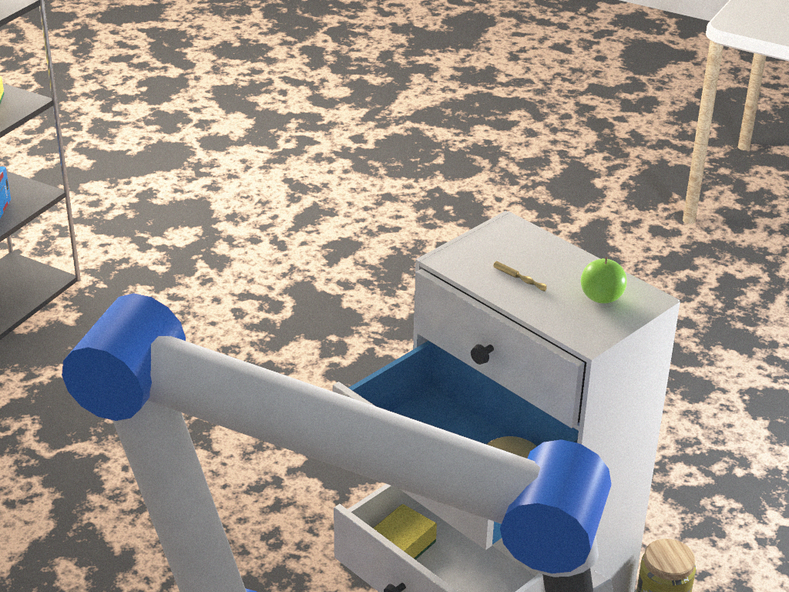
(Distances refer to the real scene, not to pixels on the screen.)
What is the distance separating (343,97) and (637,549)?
1765 millimetres

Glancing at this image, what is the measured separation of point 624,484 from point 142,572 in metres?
0.788

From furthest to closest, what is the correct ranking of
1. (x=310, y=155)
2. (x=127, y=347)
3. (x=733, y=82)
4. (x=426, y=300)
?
(x=733, y=82)
(x=310, y=155)
(x=426, y=300)
(x=127, y=347)

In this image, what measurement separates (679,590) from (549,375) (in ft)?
1.575

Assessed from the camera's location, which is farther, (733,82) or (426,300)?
(733,82)

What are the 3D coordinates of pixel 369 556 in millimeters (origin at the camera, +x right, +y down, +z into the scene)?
(-36, 377, 2100)

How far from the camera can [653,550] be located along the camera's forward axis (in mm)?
2178

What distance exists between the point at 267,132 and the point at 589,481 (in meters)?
2.012

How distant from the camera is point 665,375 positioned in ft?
6.597

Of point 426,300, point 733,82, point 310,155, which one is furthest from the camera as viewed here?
point 733,82

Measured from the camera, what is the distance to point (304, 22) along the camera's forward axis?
4.006 meters

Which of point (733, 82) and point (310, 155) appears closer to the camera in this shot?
point (310, 155)

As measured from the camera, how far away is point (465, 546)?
7.214ft

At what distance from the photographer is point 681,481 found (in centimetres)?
250.8

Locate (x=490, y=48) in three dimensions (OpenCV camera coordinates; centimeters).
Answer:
(25.7, -66.3, 389.3)

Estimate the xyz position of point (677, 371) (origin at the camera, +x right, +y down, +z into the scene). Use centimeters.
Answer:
(53.7, 14.4, 275.8)

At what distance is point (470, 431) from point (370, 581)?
273 millimetres

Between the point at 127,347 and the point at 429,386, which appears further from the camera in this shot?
the point at 429,386

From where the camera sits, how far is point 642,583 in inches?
86.02

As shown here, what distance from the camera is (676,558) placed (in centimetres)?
216.5

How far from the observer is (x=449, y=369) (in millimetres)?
2100

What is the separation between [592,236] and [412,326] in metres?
0.516

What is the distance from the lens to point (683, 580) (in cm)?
215.2
